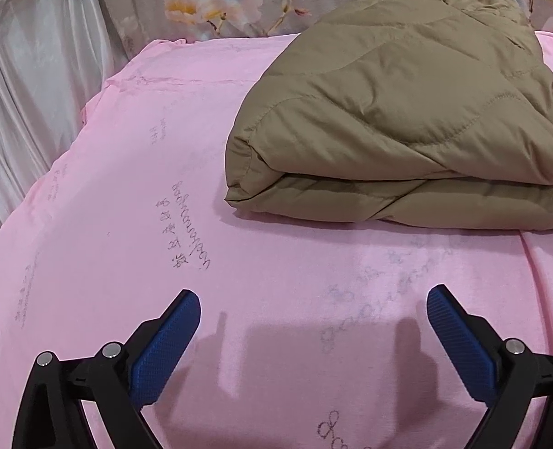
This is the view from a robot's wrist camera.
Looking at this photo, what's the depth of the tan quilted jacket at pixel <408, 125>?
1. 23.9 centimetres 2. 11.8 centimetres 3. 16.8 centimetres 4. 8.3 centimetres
2.
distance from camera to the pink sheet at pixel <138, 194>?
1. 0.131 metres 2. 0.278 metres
2.
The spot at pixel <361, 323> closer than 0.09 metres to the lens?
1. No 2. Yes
1.
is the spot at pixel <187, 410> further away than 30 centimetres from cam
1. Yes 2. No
2.
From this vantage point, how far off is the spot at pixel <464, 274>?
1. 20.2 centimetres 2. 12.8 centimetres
2.
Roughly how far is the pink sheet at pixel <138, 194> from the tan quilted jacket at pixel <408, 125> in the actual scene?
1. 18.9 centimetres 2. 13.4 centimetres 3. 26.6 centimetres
3.
